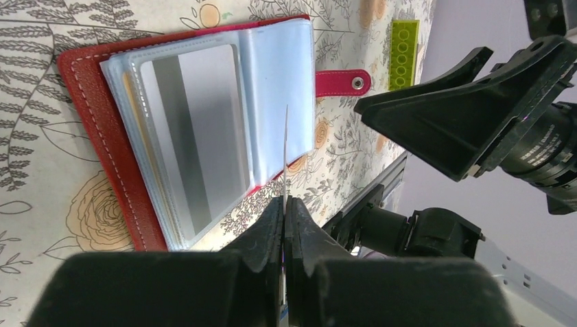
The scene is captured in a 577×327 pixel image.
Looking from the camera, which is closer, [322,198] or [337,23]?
[337,23]

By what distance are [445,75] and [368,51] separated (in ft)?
0.33

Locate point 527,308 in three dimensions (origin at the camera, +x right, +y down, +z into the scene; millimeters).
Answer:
(275, 167, 333)

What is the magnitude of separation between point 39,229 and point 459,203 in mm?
733

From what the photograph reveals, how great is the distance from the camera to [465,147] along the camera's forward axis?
20.1 cm

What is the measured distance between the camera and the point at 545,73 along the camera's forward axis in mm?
173

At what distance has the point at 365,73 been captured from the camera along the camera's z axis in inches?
9.20

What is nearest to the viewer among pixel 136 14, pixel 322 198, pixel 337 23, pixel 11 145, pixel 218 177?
pixel 11 145

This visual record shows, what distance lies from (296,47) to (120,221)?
5.49 inches

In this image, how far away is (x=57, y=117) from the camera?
0.10 m

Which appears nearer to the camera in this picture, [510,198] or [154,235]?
[154,235]

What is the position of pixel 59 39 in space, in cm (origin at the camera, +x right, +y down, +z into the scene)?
(-7.4, -4.0, 9.6)

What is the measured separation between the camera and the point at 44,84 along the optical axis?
3.75 inches

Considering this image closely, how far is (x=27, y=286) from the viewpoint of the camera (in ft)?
0.34

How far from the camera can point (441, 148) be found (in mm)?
206

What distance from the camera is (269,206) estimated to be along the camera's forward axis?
0.12 metres

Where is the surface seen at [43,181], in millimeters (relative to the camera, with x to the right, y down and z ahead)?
(-85, 6, 101)

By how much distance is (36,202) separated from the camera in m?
0.10

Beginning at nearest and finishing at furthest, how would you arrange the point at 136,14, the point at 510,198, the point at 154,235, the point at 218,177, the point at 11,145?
1. the point at 11,145
2. the point at 136,14
3. the point at 154,235
4. the point at 218,177
5. the point at 510,198

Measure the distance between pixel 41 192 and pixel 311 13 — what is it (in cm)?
19.5

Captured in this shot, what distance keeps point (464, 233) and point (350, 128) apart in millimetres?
204

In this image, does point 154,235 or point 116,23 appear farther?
point 154,235

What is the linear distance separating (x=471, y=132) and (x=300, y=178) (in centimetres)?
13.5
